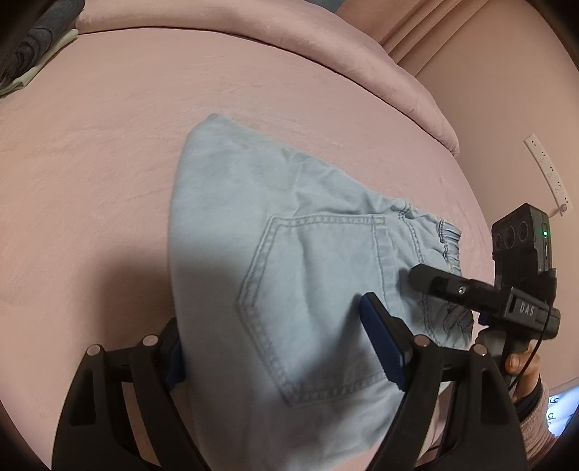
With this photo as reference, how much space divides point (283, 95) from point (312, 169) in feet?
0.505

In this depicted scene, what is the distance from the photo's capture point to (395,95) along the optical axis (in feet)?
1.483

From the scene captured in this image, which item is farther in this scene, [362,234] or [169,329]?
[362,234]

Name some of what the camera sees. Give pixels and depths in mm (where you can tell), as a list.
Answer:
- rolled pink duvet (326, 47): 332 mm
- white power strip (546, 174)
- pink bed (109, 145): 115 mm

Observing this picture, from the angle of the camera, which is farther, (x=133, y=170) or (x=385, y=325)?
(x=133, y=170)

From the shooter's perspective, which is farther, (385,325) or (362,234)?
(362,234)

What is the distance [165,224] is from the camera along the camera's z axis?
117 mm

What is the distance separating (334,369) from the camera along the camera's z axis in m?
0.105

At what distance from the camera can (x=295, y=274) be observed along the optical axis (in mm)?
118

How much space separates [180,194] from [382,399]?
17.6 centimetres

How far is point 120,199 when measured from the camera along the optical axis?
0.108 metres

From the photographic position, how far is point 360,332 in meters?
0.119

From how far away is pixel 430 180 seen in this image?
35.5 cm

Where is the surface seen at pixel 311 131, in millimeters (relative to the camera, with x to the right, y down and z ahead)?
(22, -115, 226)

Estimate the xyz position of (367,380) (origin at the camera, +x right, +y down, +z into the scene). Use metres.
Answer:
(0.046, 0.087, 0.107)

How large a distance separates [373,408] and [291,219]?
131mm

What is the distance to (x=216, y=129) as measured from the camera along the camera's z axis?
14.4cm

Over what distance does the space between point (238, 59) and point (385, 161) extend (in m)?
0.263
